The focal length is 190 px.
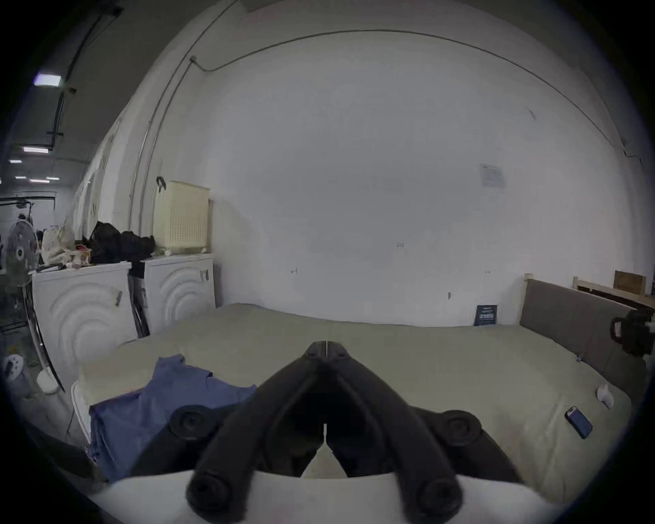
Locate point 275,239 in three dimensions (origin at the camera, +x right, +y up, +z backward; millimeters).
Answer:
(-338, 146, -1205)

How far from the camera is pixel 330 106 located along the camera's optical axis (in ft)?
3.57

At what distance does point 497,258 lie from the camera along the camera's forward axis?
0.91m

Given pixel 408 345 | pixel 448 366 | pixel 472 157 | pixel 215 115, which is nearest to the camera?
pixel 448 366

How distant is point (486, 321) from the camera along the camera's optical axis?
93.4 cm

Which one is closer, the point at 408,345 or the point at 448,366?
the point at 448,366

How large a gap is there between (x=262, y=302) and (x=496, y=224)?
162.8 centimetres

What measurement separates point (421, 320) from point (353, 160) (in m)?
1.05

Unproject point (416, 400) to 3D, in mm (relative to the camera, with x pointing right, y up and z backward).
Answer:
(241, -378, -409)

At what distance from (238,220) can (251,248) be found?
23.3cm

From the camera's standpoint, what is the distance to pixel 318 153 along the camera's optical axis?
1.12 metres

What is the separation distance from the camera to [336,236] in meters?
1.12

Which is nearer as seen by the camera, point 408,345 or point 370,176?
point 408,345

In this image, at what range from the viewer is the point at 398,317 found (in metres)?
1.06

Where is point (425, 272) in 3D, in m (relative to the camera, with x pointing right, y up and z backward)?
(0.561, -0.053, -1.023)

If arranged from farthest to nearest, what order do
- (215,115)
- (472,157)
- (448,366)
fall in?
(215,115) > (472,157) > (448,366)

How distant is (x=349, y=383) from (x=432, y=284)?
1118 millimetres

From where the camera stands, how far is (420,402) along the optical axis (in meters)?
0.40

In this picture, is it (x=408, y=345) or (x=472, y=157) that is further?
(x=472, y=157)

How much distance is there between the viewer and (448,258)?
3.254 ft

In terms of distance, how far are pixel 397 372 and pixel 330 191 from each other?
99.9 cm

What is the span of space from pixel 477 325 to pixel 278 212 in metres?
1.48

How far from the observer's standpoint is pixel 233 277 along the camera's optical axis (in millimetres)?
1290
